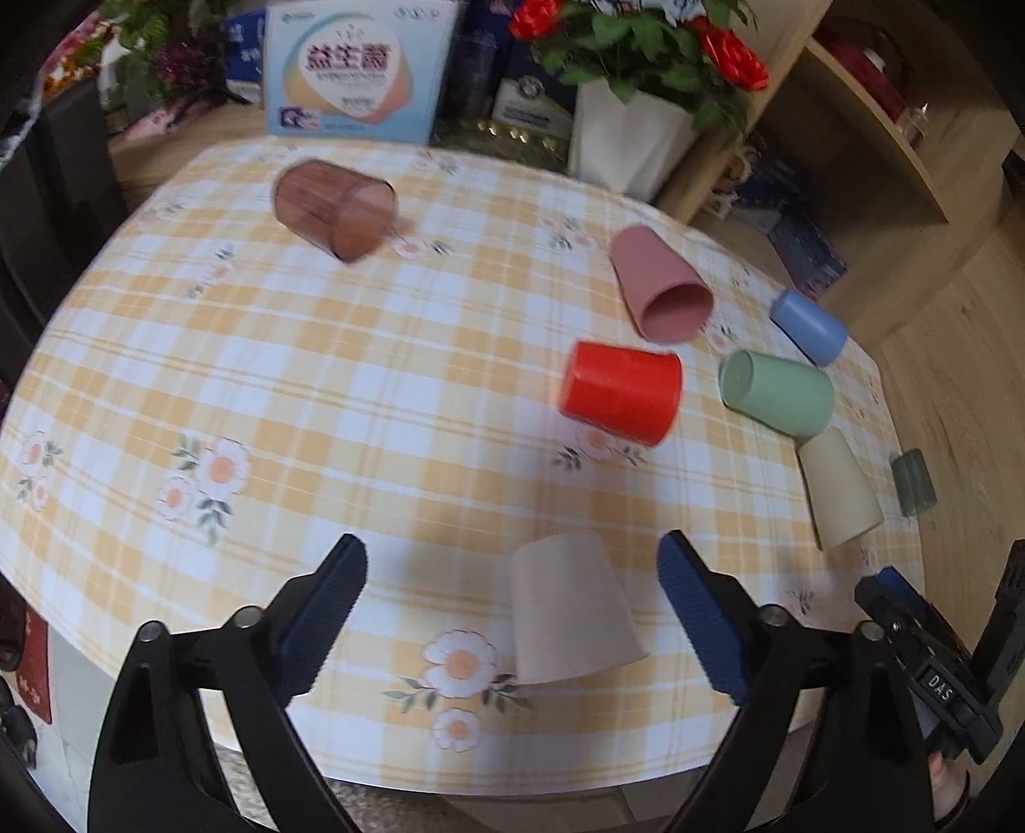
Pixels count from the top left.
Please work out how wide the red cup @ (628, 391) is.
roughly 7.2 centimeters
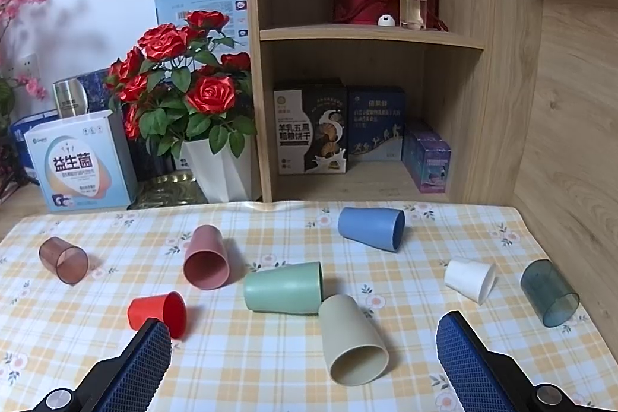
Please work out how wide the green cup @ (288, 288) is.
roughly 6.4 centimeters
